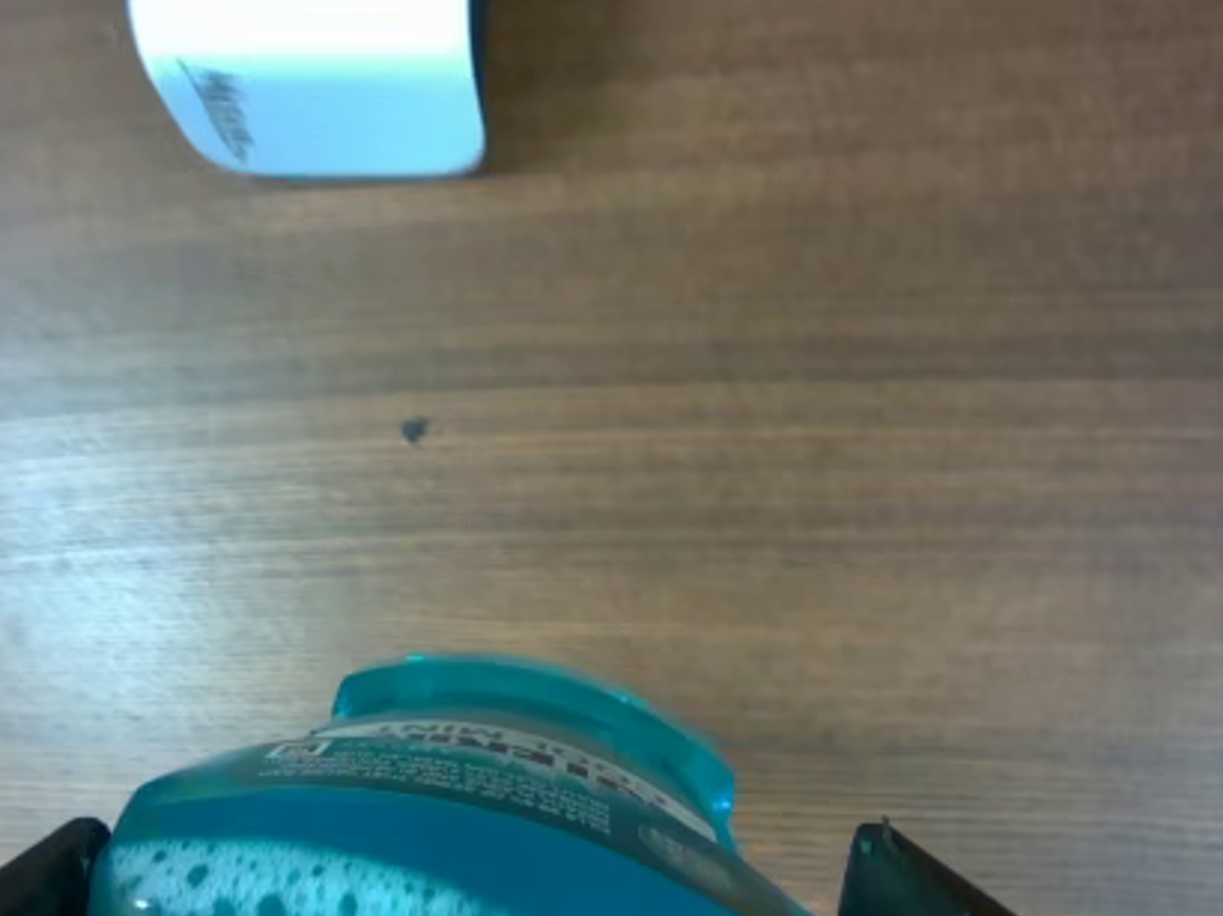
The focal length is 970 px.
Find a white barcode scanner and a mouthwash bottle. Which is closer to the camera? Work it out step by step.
White barcode scanner: pixel (311, 73), depth ≈ 24.9 cm
Mouthwash bottle: pixel (439, 878), depth ≈ 8.2 cm
Compare the depths: 8.2 < 24.9
Closer: mouthwash bottle
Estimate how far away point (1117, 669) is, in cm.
25.0
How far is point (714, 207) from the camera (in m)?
0.282
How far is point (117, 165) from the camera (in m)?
0.314
